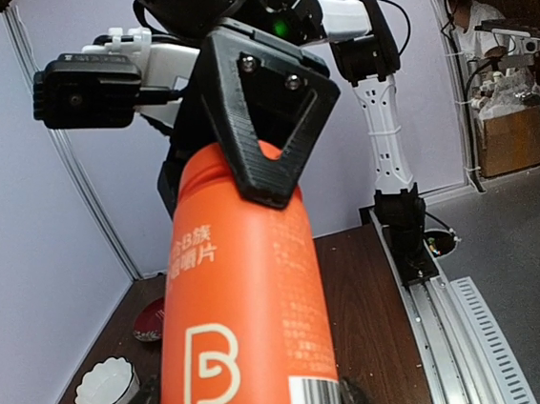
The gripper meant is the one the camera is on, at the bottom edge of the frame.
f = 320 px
jaw alignment to the bottle @ (x=249, y=375)	Left by 0.1 centimetres, up by 3.0 centimetres
